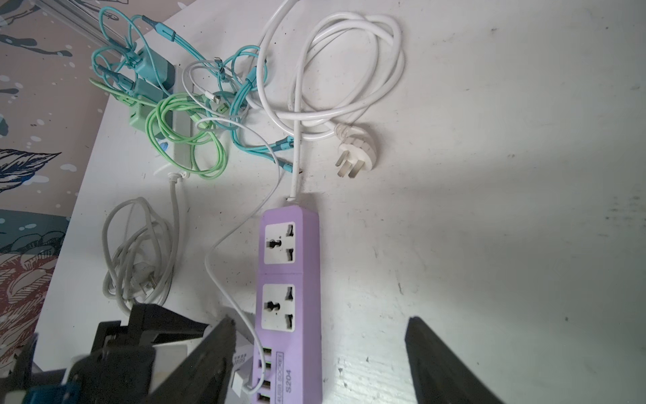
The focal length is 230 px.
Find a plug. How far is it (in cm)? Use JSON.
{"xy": [357, 157], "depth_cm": 19.7}
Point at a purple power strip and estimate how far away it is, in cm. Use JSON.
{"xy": [288, 289], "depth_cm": 19.1}
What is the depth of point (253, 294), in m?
0.24
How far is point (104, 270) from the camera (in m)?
0.40
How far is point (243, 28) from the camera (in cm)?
36.8
